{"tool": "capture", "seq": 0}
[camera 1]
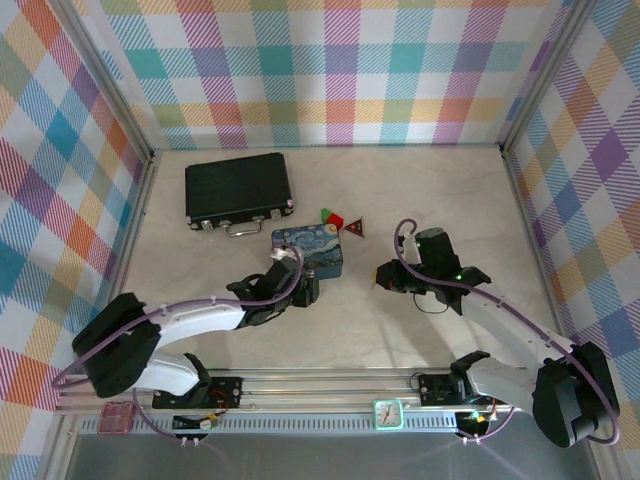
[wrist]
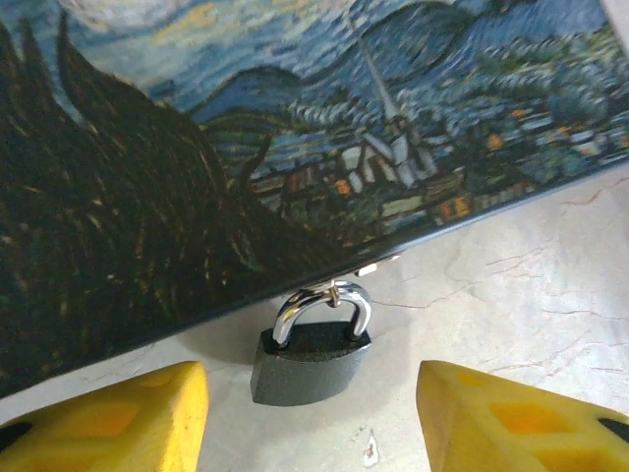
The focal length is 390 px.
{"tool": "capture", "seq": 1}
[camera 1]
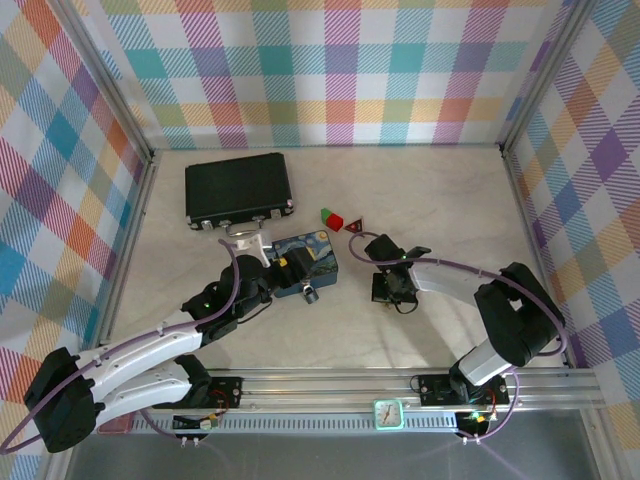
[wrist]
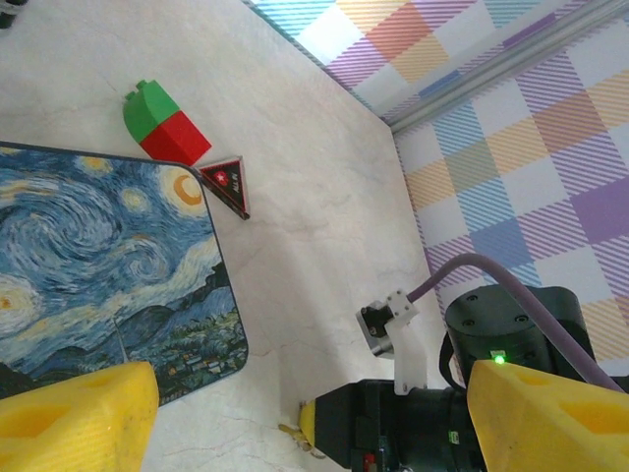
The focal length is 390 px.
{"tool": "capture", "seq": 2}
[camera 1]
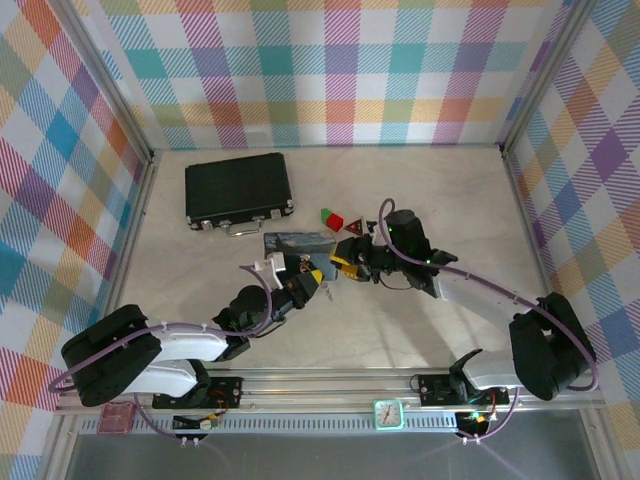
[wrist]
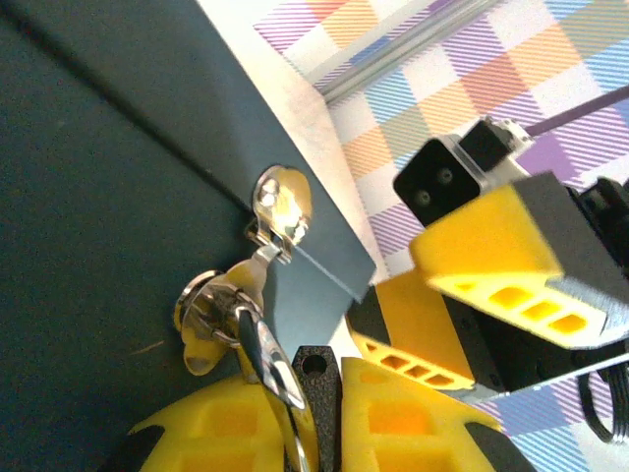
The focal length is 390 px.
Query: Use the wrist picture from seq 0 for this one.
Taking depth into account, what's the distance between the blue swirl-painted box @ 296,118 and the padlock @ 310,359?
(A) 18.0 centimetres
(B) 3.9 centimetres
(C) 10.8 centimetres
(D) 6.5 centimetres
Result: D
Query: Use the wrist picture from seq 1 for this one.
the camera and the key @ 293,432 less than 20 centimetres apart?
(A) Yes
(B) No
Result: B
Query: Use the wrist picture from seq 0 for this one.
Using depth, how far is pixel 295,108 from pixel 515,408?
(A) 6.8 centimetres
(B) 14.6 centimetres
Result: A
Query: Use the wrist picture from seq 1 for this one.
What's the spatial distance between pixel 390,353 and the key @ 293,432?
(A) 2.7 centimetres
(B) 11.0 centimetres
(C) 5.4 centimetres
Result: B
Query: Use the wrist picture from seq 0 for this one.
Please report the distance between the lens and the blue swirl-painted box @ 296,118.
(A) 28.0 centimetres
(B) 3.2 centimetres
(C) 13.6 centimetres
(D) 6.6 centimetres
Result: D
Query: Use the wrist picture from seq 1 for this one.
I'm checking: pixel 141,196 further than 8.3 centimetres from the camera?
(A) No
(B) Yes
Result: B
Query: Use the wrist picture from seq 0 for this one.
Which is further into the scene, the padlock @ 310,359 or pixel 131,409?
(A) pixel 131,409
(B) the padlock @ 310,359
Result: B
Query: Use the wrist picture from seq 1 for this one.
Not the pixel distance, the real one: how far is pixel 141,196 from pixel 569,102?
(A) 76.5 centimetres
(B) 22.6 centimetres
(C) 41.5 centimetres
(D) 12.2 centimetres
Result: A
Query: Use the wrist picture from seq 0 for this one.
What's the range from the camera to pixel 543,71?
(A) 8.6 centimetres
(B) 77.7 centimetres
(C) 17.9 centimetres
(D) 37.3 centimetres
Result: A
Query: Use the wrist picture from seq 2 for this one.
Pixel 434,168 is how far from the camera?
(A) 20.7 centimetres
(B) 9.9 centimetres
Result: A
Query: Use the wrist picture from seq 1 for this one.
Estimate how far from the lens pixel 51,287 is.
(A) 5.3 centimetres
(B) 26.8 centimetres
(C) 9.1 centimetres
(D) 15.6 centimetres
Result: D
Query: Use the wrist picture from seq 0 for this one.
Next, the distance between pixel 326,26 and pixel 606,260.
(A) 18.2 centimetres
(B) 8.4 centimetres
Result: A
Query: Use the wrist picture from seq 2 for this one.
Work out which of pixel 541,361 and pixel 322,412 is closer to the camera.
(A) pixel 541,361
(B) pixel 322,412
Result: B
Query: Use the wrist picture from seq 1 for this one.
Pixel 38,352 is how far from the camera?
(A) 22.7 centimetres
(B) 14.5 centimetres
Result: B
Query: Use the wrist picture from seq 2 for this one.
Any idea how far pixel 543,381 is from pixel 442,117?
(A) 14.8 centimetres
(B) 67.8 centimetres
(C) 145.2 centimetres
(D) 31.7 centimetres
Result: B
